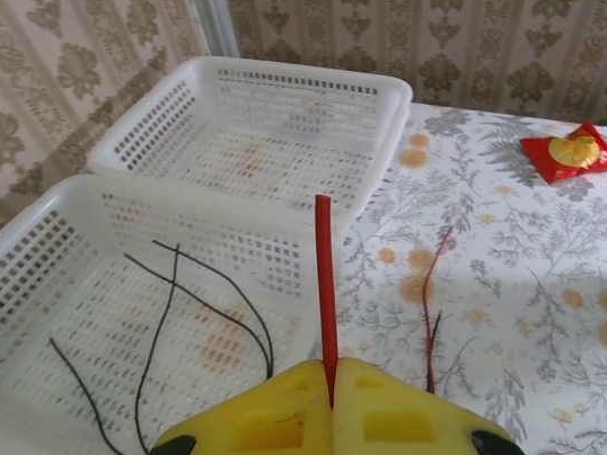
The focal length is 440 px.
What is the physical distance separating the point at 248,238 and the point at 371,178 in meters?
0.141

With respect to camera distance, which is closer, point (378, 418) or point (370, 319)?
point (378, 418)

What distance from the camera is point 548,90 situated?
661 mm

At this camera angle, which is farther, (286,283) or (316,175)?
(316,175)

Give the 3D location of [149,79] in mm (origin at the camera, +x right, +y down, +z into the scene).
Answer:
(-239, -230, 690)

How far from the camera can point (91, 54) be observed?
1.916ft

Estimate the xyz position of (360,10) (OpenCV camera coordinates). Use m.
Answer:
(0.090, -0.343, 0.684)

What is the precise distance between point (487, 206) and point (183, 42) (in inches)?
21.97

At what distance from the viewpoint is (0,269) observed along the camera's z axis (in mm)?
461

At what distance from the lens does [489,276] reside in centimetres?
47.9

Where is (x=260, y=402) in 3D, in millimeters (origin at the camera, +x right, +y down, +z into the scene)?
(-7, 30, 75)

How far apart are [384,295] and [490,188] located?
0.216 m

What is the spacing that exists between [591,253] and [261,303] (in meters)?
0.377

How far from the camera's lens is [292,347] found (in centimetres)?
34.5

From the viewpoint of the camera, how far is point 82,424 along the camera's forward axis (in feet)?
1.399

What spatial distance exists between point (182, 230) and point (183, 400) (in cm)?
17.6

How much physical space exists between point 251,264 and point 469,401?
255mm

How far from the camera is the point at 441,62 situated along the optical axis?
0.695m

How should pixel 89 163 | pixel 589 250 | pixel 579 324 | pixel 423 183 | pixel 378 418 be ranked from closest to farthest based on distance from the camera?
pixel 378 418
pixel 579 324
pixel 589 250
pixel 89 163
pixel 423 183

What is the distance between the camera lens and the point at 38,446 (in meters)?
0.342

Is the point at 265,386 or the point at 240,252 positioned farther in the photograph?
the point at 240,252

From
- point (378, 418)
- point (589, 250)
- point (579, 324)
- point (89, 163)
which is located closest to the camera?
point (378, 418)

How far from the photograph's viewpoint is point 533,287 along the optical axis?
0.463 m
